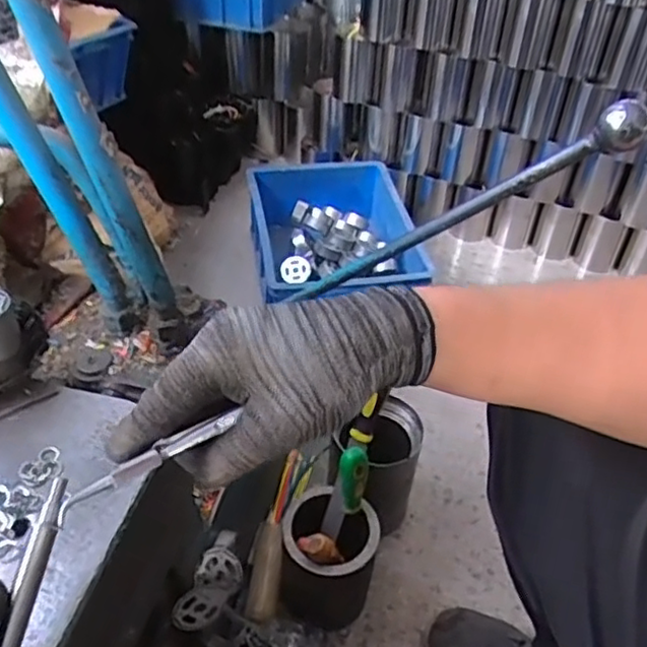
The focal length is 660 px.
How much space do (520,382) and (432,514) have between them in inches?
24.38

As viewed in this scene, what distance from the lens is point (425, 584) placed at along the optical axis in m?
0.87

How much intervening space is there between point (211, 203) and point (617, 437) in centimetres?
127.8

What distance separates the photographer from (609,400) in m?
0.39

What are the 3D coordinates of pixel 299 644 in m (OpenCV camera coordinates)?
(-0.028, 0.370, 0.757)

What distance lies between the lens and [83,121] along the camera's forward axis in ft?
1.69

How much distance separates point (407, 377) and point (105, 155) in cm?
32.8

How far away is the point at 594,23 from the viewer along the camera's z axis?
3.712ft

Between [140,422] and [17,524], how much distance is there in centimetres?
16.6

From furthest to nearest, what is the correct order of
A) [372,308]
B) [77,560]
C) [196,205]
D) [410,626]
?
[196,205] → [410,626] → [77,560] → [372,308]

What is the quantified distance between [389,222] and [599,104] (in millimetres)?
448

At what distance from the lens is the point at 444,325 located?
36.4cm

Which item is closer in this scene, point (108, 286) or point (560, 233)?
point (108, 286)

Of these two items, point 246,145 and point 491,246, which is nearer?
point 491,246

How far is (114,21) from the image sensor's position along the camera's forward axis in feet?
3.94

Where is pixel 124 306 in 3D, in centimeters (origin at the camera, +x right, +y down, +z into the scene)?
(-20.3, -1.8, 66.9)

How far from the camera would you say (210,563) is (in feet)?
2.02

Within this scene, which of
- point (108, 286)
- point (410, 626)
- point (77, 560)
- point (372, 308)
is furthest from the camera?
point (410, 626)

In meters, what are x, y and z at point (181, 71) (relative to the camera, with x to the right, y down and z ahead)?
(-0.342, -0.605, 1.581)

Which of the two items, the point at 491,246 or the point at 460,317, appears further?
the point at 491,246

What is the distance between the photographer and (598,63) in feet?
3.77

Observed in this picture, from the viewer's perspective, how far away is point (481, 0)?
4.039 feet

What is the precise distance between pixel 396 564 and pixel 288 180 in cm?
82.5
